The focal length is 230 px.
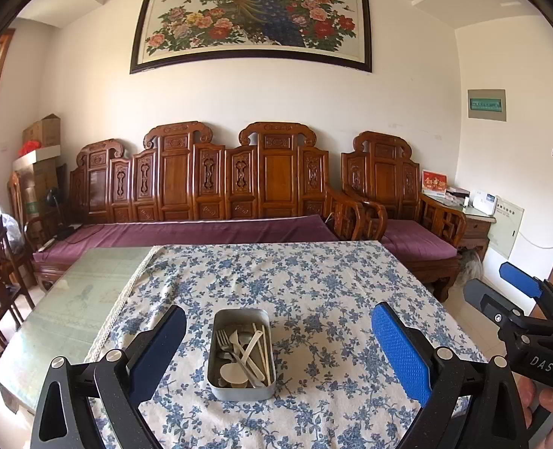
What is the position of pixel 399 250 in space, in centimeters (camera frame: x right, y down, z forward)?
(64.5, 12.7, 109.0)

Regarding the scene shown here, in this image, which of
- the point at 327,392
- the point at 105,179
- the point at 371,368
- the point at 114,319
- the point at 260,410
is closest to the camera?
the point at 260,410

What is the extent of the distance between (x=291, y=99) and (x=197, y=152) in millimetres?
738

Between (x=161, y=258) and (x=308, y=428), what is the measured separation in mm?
742

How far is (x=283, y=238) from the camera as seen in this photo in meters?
1.231

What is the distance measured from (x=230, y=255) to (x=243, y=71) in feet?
4.186

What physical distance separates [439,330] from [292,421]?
45.2 cm

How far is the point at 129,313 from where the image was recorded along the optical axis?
50.6 cm

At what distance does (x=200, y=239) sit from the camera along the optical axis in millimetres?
1208

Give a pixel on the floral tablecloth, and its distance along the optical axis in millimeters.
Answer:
(318, 286), 669 millimeters

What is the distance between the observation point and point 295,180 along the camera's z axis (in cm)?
152.9

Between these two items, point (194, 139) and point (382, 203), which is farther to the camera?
point (382, 203)

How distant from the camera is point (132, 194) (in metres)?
1.436

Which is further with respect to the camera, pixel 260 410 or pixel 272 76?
pixel 272 76

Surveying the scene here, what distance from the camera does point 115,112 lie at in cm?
130.0

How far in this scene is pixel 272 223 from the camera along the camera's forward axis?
4.727 ft

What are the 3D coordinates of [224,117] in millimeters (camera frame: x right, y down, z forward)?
(-352, -735, 1436)

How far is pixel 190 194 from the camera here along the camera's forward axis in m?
1.478
